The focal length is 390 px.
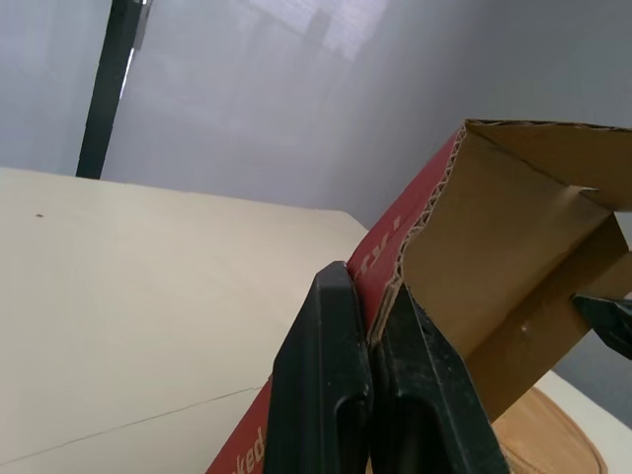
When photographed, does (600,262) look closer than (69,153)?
Yes

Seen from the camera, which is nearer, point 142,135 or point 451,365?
point 451,365

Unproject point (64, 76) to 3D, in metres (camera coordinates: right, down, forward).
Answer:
(-0.429, -0.274, 0.657)

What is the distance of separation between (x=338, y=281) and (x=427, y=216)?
22 millimetres

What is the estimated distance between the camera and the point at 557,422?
462mm

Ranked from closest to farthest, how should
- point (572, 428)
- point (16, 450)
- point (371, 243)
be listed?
point (371, 243) < point (16, 450) < point (572, 428)

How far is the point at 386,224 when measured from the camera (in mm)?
89

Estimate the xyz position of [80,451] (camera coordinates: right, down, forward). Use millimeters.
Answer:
(-142, 128, 233)

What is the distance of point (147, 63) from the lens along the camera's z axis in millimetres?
720

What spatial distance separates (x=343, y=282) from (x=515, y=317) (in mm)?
207

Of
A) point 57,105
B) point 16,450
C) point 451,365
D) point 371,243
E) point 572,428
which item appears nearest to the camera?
point 451,365

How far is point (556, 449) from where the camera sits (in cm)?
40.7

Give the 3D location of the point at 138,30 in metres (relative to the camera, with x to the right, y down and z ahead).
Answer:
(-0.316, -0.368, 0.686)

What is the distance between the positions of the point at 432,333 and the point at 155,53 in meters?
0.810

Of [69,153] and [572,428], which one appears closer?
[572,428]

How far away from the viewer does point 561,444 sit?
1.382ft

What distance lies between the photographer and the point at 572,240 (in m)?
0.221

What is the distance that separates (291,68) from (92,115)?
1.367 feet

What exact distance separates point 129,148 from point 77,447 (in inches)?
26.40

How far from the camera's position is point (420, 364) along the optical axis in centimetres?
6.0

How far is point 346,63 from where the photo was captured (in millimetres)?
922

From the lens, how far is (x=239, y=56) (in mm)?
804
